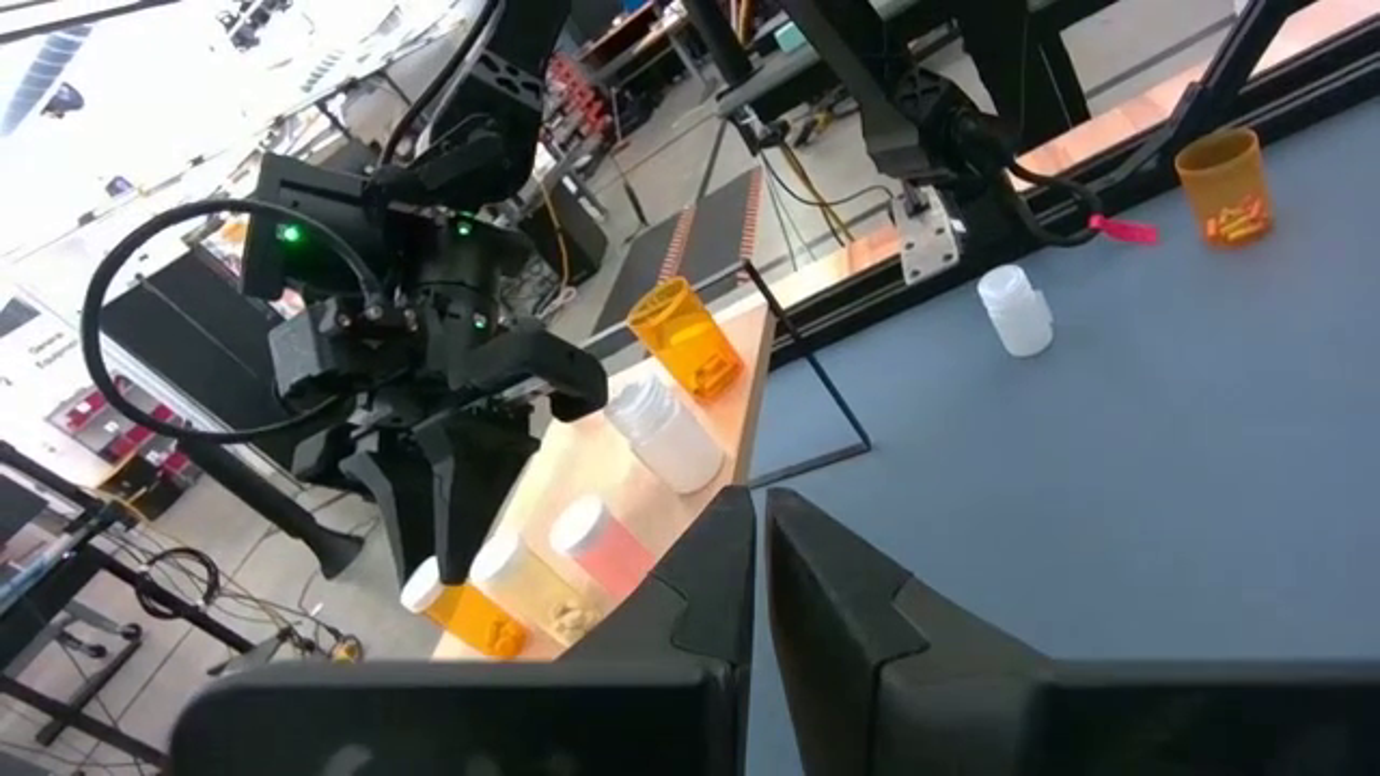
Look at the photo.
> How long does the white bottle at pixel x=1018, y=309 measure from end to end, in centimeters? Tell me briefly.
Somewhere around 6.6 centimetres.
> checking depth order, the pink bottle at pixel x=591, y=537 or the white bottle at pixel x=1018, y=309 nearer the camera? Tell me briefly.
Should be the pink bottle.
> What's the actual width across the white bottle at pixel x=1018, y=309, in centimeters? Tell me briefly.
3.8 centimetres wide.
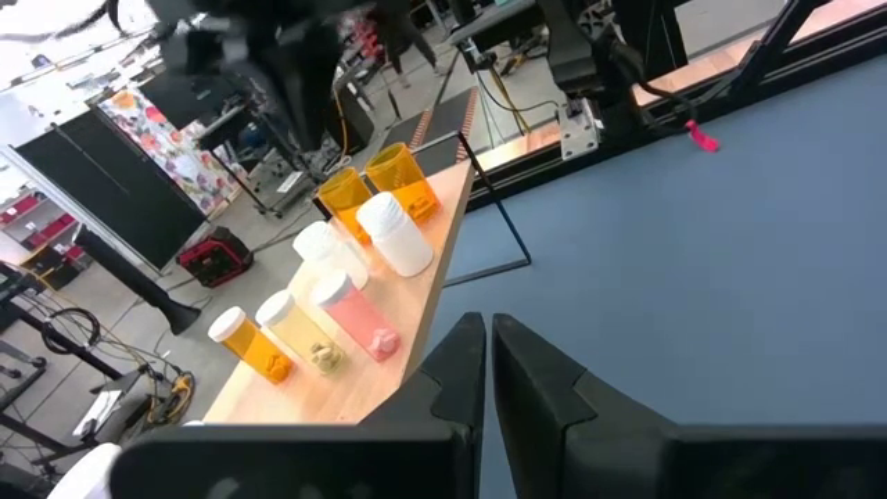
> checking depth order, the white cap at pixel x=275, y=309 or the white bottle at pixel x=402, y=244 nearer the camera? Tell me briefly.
Should be the white cap.
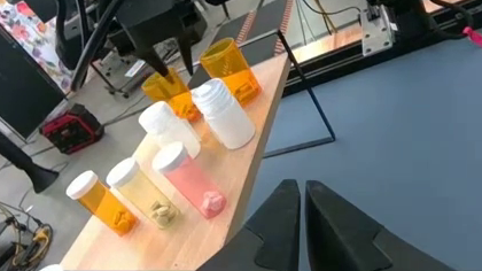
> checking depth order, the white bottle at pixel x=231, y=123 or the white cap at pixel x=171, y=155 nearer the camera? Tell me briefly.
Should be the white cap.
